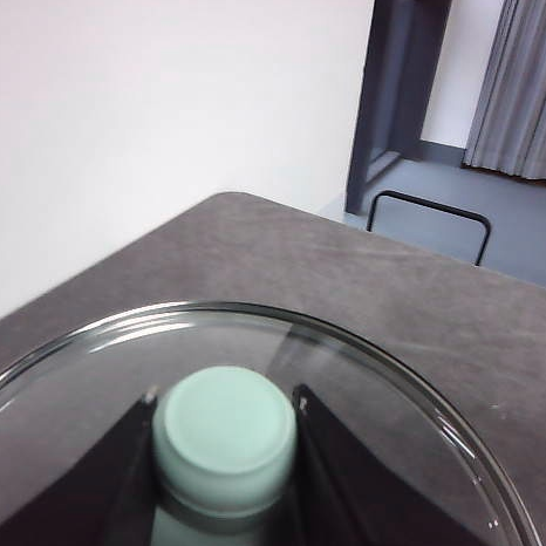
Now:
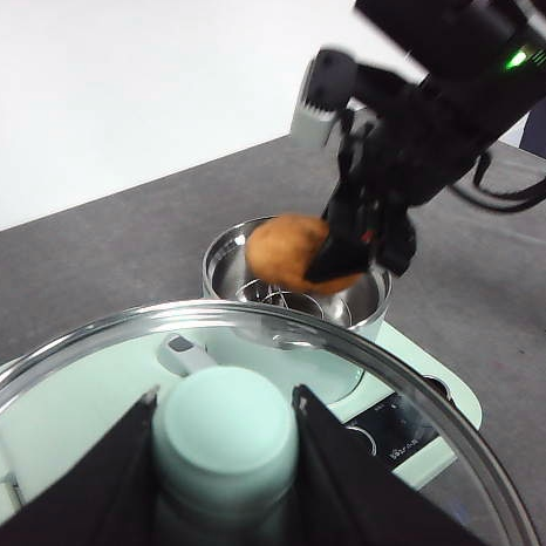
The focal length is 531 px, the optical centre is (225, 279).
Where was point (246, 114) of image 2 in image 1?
[59, 240]
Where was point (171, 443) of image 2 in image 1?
moved
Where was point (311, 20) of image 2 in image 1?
[119, 121]
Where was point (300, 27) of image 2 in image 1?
[108, 130]
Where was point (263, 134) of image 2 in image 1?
[85, 258]
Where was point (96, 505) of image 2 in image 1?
on the gripper
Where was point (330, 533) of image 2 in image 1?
on the gripper
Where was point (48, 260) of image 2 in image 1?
out of view
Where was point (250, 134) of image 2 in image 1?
[68, 262]
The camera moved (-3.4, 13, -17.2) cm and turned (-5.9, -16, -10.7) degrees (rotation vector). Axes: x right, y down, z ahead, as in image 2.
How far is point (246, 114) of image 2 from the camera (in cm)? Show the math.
Same point in image 1: (59, 240)
Lens distortion: small
With the camera's turn undone = (59, 240) rotated by (5.9, 16, 10.7) degrees = (225, 171)
Shift in y = 171 − 114 = 57 px
Pixels from centre = 171 − 279 = -108 px
Depth = (focal length × move down − pixels from centre × move ahead) ÷ shift = (531 × 13 − (-108) × (-17.2)) ÷ 57 = (6903 − 1857.6) ÷ 57 = 5045.4 ÷ 57 = 88.5 cm
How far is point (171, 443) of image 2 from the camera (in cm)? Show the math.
Same point in image 1: it moved, so can't triangulate
Depth by eye ≈ 10.0 cm
